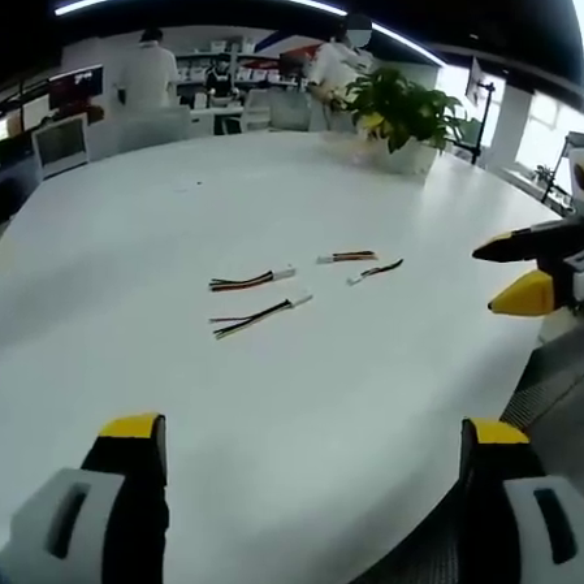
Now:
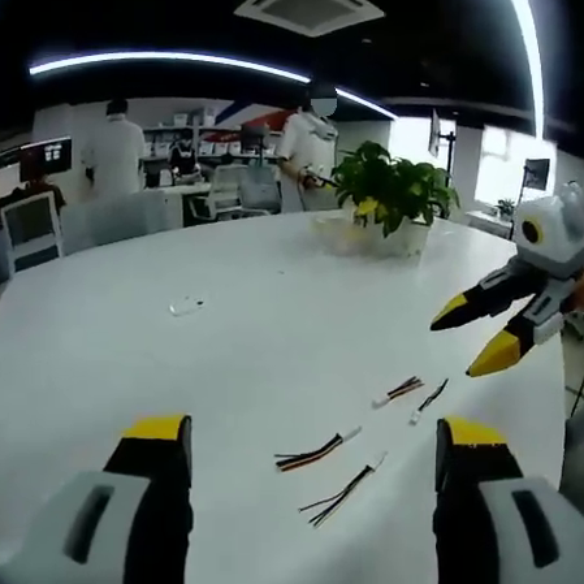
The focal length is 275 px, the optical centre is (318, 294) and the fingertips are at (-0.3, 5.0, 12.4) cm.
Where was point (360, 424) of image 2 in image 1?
[295, 267]
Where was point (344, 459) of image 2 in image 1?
[268, 292]
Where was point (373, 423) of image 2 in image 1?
[312, 274]
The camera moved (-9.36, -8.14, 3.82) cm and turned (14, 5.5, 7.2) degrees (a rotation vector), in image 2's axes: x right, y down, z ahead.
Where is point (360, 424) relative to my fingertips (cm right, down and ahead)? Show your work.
Match in image 1: (295, 267)
Lens distortion: significant, but it mostly cancels in the depth
With the camera's turn undone = (295, 267) rotated by (-14, -5.5, -7.2) degrees = (269, 339)
Shift in x = 269 − 360 = -91 px
Pixels from centre = 269 − 318 = -49 px
Depth = (focal length × move right − pixels from centre × move ahead) / shift = (275 × (-9.36) − (-49) × 3.82) / (-91) = (-2574 − (-187.18)) / (-91) = -2386.82 / (-91) = 26.2 cm
Right of the camera ≈ 4.4 cm
Down from the camera ≈ 13.6 cm
From the fingertips = (right, down, depth) − fingertips = (4.4, 13.6, 26.2) − (-0.3, 5.0, 12.4) = (4.7, 8.6, 13.8) cm
Between the fingers? no
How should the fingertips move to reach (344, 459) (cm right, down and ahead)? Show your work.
Match in image 1: (268, 292)
Lens distortion: significant, but it mostly cancels in the depth
With the camera's turn undone = (268, 292) rotated by (-14, -5.5, -7.2) degrees = (243, 370)
Shift in x = 243 − 344 = -101 px
Pixels from centre = 243 − 318 = -75 px
Depth = (focal length × move right − pixels from centre × move ahead) / shift = (275 × (-9.36) − (-75) × 3.82) / (-101) = (-2574 − (-286.5)) / (-101) = -2287.5 / (-101) = 22.6 cm
Right of the camera ≈ 2.4 cm
Down from the camera ≈ 15.6 cm
From the fingertips = (right, down, depth) − fingertips = (2.4, 15.6, 22.6) − (-0.3, 5.0, 12.4) = (2.7, 10.6, 10.2) cm
Between the fingers? no
